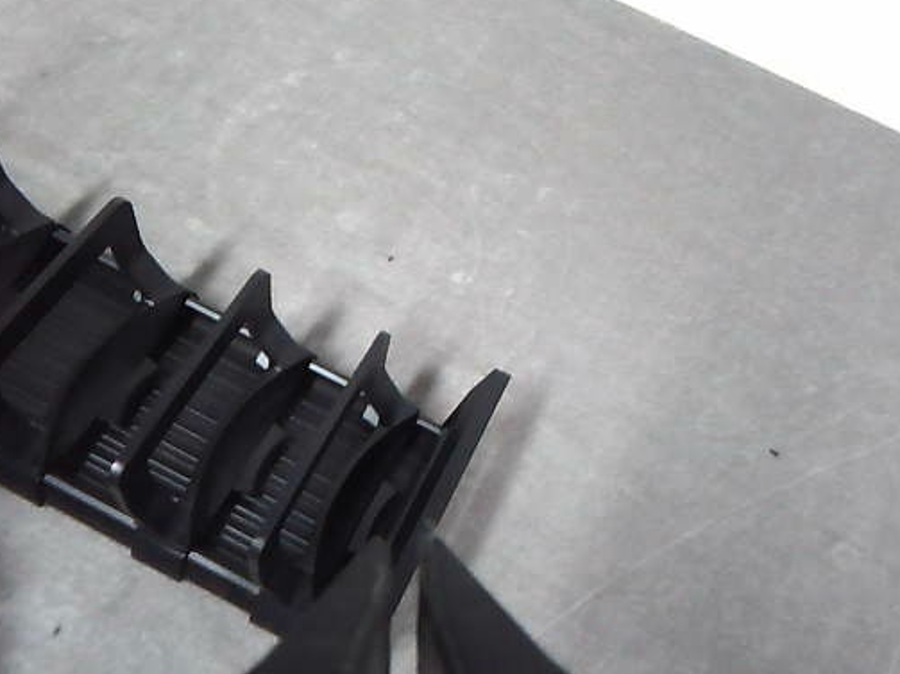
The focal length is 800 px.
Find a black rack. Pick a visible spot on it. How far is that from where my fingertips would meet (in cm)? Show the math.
Where the fingertips would meet: at (409, 564), depth ≈ 12.3 cm
Black rack: at (167, 463), depth ≈ 35.1 cm
Ahead = object depth - fingertip depth = 35.1 - 12.3 = 22.8 cm
Right of the fingertips ≈ -10.3 cm
Down from the fingertips ≈ 1.1 cm
Distance = sqrt(ahead^2 + right^2 + down^2) = sqrt(22.8^2 + (-10.3)^2 + 1.1^2) = 25.0 cm
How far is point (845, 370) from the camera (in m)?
0.45
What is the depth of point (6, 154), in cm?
42.9
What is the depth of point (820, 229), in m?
0.50
